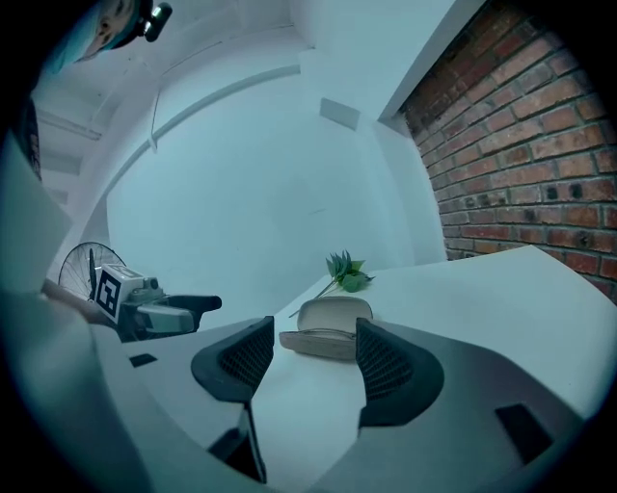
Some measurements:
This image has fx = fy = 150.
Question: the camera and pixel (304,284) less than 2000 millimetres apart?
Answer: yep

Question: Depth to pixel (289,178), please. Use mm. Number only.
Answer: 725

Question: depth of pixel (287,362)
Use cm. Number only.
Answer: 23

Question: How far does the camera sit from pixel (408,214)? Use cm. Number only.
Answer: 60

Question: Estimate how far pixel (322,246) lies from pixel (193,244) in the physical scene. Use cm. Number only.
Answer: 78

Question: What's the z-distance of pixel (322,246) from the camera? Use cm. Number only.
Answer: 75

